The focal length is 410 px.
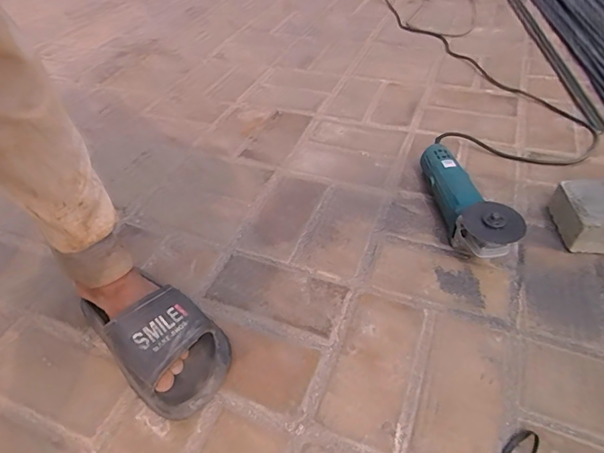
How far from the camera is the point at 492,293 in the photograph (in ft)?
1.876

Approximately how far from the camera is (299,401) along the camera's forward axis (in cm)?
48.5

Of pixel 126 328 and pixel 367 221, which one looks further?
pixel 367 221

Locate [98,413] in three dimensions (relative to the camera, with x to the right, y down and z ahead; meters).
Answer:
(-0.241, 0.221, 0.489)

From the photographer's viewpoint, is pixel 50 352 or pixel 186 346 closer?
pixel 186 346

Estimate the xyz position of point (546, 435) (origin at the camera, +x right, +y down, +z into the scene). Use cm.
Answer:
(26.5, 22.7, 44.8)

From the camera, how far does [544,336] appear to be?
52.5 cm

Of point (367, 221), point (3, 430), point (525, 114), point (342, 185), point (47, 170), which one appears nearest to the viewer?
point (47, 170)

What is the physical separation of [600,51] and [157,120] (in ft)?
3.669

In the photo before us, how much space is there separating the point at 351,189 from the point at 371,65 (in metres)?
0.515

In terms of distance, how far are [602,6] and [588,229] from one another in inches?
43.30

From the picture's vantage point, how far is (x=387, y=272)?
60.9cm

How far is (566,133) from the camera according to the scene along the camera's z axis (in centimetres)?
84.8

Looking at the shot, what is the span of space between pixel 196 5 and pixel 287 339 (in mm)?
1386

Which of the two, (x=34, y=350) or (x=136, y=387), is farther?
(x=34, y=350)

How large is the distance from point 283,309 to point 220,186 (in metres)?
0.309

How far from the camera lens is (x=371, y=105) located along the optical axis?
0.964 meters

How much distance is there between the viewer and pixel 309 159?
0.832 meters

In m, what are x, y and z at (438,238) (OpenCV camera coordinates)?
(0.214, 0.019, 0.646)

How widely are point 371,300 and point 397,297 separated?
37mm

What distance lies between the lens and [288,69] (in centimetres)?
110.6

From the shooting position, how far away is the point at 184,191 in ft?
2.550

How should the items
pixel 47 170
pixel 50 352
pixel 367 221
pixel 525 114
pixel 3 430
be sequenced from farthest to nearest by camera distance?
pixel 525 114, pixel 367 221, pixel 50 352, pixel 3 430, pixel 47 170
